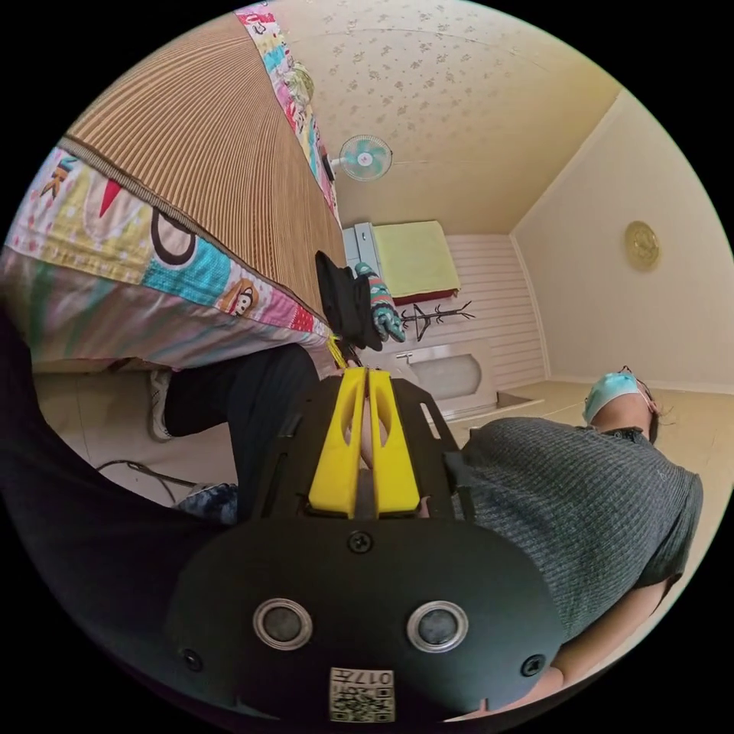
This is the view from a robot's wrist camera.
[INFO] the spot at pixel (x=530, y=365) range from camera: 2.6 meters.
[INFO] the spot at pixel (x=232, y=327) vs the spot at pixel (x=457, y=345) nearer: The spot at pixel (x=232, y=327).
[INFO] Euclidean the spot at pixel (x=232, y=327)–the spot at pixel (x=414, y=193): 2.5 meters.
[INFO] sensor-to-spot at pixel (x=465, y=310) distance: 2.6 meters.
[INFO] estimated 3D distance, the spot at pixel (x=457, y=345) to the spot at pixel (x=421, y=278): 1.0 meters.
